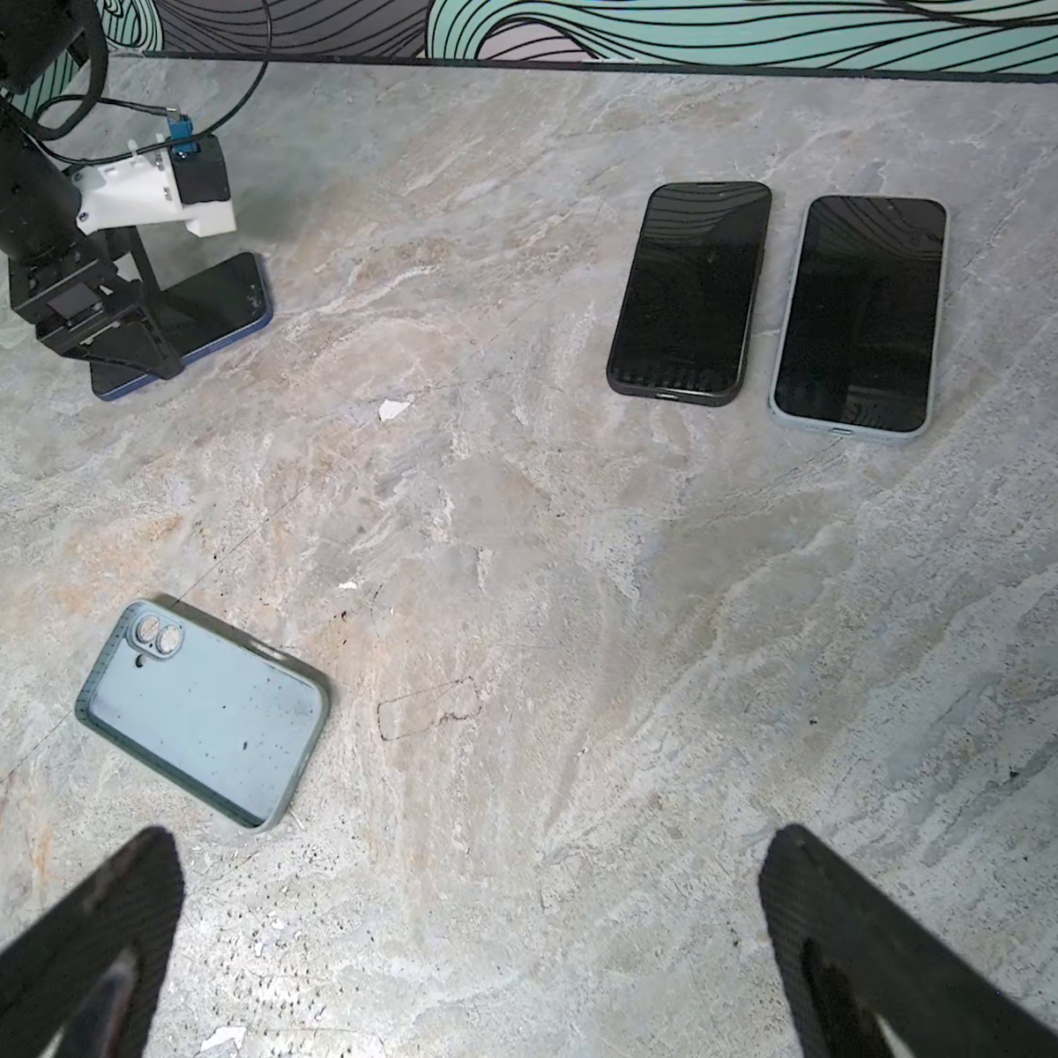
Suppose the blue-edged phone at x=227, y=294 and the black-cased phone at x=690, y=292 swapped spots. In the image, which side of the black-cased phone at x=690, y=292 would the blue-edged phone at x=227, y=294 then be on: left or right?
right
From the camera's viewpoint, would 'go right of the pale-cased phone at x=858, y=311' be a good hint for finding the blue-edged phone at x=227, y=294?
no
